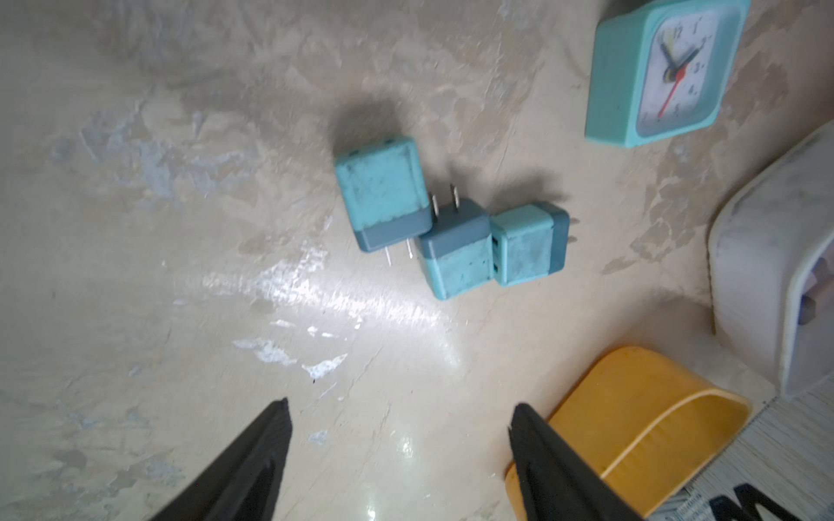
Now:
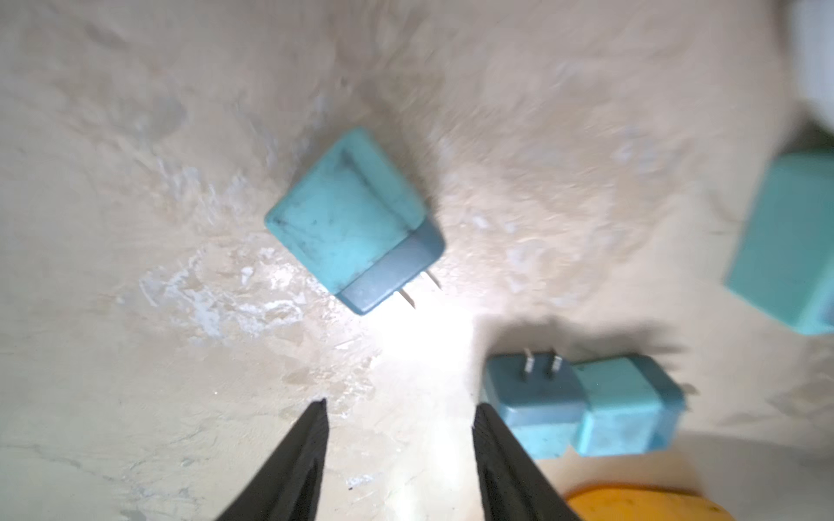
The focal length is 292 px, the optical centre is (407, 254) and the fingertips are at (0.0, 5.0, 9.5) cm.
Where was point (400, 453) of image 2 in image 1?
[358, 331]
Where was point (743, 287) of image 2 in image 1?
[594, 129]
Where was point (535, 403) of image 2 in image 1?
[454, 226]
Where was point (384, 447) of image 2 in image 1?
[343, 325]
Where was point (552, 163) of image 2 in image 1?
[455, 14]
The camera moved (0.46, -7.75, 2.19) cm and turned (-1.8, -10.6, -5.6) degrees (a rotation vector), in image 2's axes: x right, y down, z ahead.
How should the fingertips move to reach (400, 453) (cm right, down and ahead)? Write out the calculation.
Match in image 1: (358, 331)
Lens distortion: small
With the camera's turn undone = (358, 331) rotated by (1.8, 10.6, 5.6) degrees = (406, 318)
Parallax in y = 318 - 453 = -135 px
Pixels from centre = 318 - 254 = 64 px
Depth = (focal length · move down - pixels from centre · move ahead) / parallax = (292 · (-7.75) - 64 · 2.19) / (-135) = (-2263 - 140.16) / (-135) = -2403.16 / (-135) = 17.8 cm
Right of the camera ≈ -0.4 cm
Down from the camera ≈ 11.4 cm
Offset = (right, down, depth) - fingertips = (-0.4, 11.4, 17.8) - (0.0, 5.0, 9.5) = (-0.4, 6.4, 8.3) cm
If I closed now, would that point be between the fingertips? no
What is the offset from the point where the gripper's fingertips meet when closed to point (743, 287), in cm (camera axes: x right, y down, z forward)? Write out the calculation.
Match in image 1: (594, 129)
Lens distortion: small
With the camera's turn undone = (594, 129) rotated by (1.8, 10.6, 5.6) degrees = (700, 122)
Parallax in y = 122 - 287 = -165 px
Pixels from centre = 122 - 254 = -132 px
Depth = (focal length · move down - pixels from centre · move ahead) / parallax = (292 · (-7.75) - (-132) · 2.19) / (-165) = (-2263 - (-289.08)) / (-165) = -1973.92 / (-165) = 12.0 cm
Right of the camera = (x - centre x) · depth / focal length = (743 - 407) · 12.0 / 292 = 13.8 cm
Down from the camera = (y - centre y) · depth / focal length = (287 - 254) · 12.0 / 292 = 1.4 cm
Offset = (right, down, depth) - fingertips = (13.8, 1.4, 12.0) - (0.0, 5.0, 9.5) = (13.8, -3.6, 2.5) cm
If I closed now, would that point be between the fingertips? no
